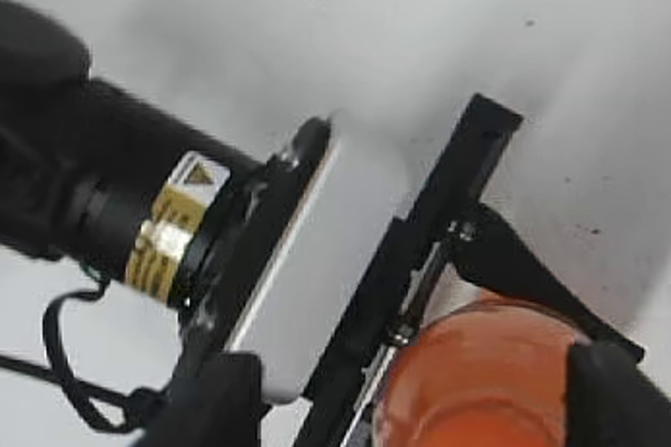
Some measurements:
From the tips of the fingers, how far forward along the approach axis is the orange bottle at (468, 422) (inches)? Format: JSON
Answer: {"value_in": 1.2}
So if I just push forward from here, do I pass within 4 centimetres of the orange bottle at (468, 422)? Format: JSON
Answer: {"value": true}
